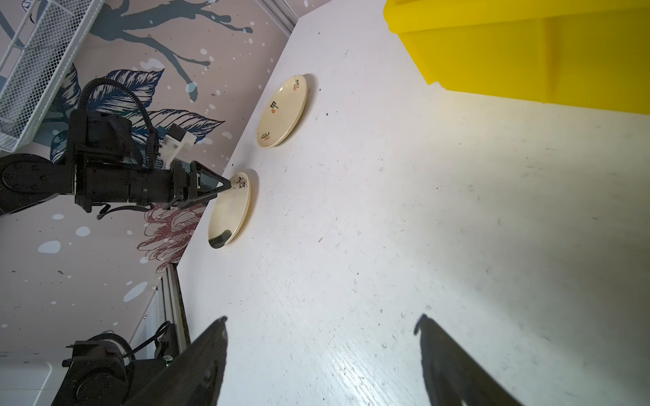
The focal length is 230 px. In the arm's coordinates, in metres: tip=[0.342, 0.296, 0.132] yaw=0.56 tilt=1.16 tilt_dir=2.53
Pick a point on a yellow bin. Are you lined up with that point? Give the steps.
Yellow bin: pixel (547, 51)
Going straight down, the gripper lands at: (428, 339)
Error right in the picture ≈ 0.119 m
Error up in the picture ≈ 0.130 m
Picture right, in the arm's axes = (cos(yaw), sin(yaw)) = (cos(0.56), sin(0.56)) = (0.847, 0.531)
Picture up, in the arm's axes = (-sin(yaw), cos(yaw)) = (-0.531, 0.847)
Move = error right × picture right + error up × picture up = 0.119 × (0.847, 0.531) + 0.130 × (-0.531, 0.847) = (0.032, 0.173) m
Target = tip + move = (0.342, 0.296) + (0.032, 0.173) = (0.374, 0.469) m
Length of the move = √(0.032² + 0.173²) = 0.176 m
Lined up (within 0.02 m)? 0.176 ≥ 0.02, so no
